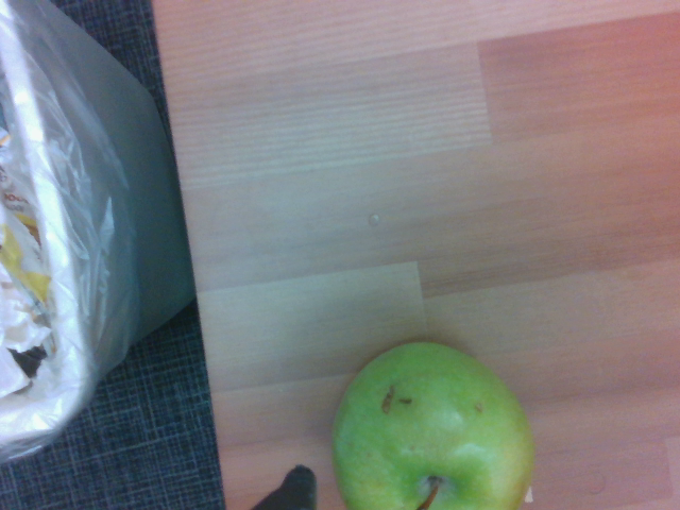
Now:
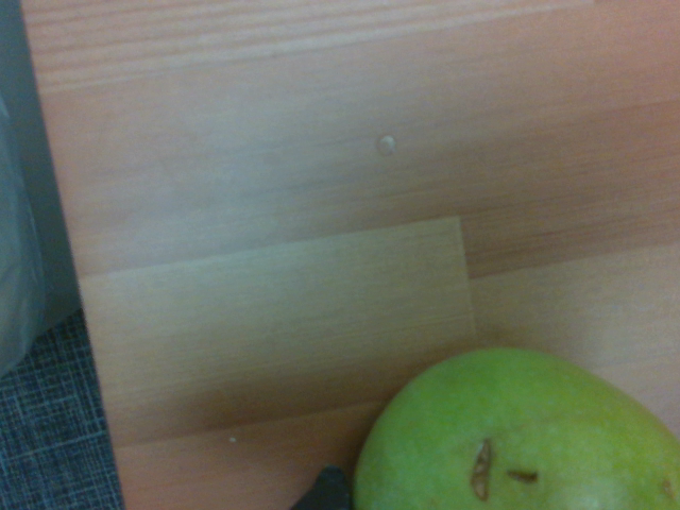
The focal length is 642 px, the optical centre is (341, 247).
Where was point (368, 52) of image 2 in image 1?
[364, 168]
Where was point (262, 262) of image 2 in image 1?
[301, 286]
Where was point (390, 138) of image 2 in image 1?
[376, 216]
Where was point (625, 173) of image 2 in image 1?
[513, 238]
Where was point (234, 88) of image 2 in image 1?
[288, 187]
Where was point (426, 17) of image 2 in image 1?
[397, 149]
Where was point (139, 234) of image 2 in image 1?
[232, 268]
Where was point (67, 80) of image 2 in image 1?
[197, 182]
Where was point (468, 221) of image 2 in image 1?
[421, 264]
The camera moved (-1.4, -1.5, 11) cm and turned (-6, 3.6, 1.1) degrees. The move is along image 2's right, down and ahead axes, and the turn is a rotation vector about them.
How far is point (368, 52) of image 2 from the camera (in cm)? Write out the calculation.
Same point in image 1: (364, 168)
Lens distortion: small
Without the rotation = (364, 168) rotated by (6, -3.6, -1.1) degrees = (321, 99)
Disparity in x = 321 - 368 = -47 px
Pixels from centre = 321 - 341 = -20 px
Depth = (focal length · move right - pixels from centre · move ahead) / disparity = (642 · (-1.4) - (-20) · 11) / (-47) = (-898.8 - (-220)) / (-47) = -678.8 / (-47) = 14.4 cm
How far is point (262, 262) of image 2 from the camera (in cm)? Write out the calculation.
Same point in image 1: (301, 286)
Lens distortion: small
Without the rotation = (301, 286) rotated by (6, -3.6, -1.1) degrees = (260, 220)
Disparity in y = 220 - 262 = -42 px
Pixels from centre = 220 - 247 = -27 px
Depth = (focal length · move down - pixels from centre · move ahead) / disparity = (642 · (-1.5) - (-27) · 11) / (-42) = (-963 - (-297)) / (-42) = -666 / (-42) = 15.9 cm
